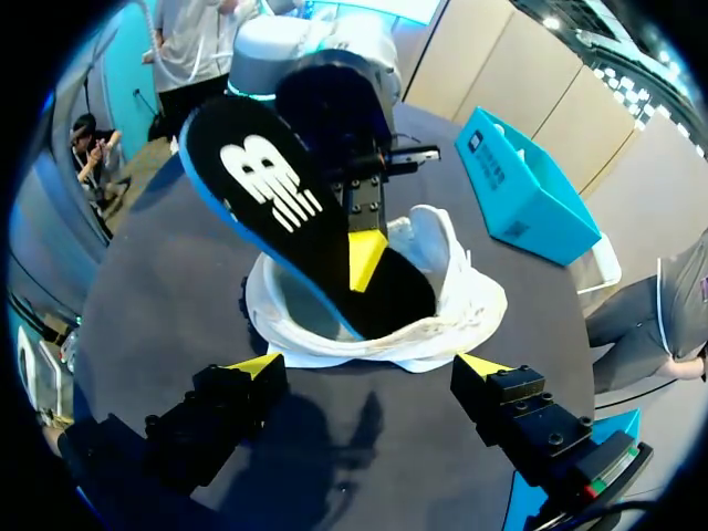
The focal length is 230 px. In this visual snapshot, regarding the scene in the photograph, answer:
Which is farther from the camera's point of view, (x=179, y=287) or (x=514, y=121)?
(x=514, y=121)

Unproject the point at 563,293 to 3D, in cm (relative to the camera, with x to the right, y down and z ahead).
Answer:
(44.6, 4.9, 39.8)

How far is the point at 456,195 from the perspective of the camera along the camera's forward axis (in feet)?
1.396

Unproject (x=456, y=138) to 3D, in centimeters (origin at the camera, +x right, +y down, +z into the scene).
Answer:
(26.8, -41.3, 60.1)

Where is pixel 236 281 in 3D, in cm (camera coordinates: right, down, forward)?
(-15.0, 1.0, 23.2)

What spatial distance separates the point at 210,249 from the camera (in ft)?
0.784

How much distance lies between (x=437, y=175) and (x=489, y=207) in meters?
0.127

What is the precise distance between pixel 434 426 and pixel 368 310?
173 millimetres

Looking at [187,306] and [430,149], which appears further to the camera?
[187,306]

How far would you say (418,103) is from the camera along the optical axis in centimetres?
153.7

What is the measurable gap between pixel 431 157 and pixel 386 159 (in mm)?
34

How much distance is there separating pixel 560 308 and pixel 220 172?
561mm

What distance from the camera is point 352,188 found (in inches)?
6.12

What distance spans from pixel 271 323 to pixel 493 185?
452 millimetres

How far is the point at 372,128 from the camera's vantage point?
14.6cm

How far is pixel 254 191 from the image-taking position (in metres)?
0.071

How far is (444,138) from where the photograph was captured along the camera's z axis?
1.860 feet

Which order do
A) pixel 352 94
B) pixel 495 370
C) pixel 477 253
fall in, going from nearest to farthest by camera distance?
pixel 495 370, pixel 352 94, pixel 477 253

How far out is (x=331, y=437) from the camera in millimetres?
183

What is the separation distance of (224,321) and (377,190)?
0.655 feet

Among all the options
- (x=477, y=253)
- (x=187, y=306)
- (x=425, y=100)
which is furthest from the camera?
(x=425, y=100)

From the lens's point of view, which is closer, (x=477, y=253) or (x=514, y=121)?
(x=477, y=253)

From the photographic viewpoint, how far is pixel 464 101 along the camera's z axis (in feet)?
5.164
